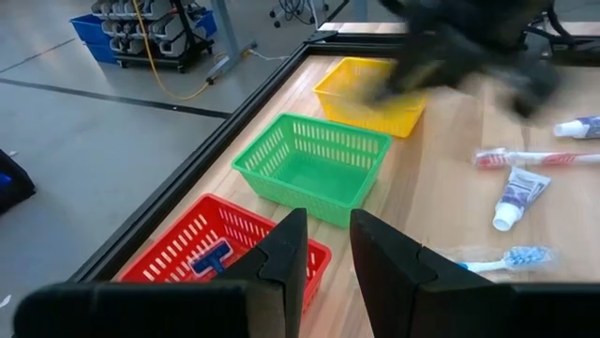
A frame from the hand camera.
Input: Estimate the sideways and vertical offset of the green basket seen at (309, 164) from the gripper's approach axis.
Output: You'd move 0.2 cm to the left and 7.4 cm down.
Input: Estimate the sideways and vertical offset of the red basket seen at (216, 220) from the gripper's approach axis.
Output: In the gripper's frame, pointing the fingers straight at the red basket seen at (216, 220) calls for a shift of 10.2 cm to the left and 10.2 cm down.
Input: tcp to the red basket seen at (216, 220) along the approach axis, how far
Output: Something like 18.7 cm.
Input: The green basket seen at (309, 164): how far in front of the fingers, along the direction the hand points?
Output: Around 28.7 cm forward.
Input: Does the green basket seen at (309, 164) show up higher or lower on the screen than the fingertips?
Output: The green basket seen at (309, 164) is higher in the photo.
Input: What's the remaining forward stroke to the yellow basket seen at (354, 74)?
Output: Looks like 42.7 cm.
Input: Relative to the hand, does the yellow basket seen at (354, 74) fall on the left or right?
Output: Looks like right.
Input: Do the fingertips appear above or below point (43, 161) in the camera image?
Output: In the camera image, the fingertips are below point (43, 161).
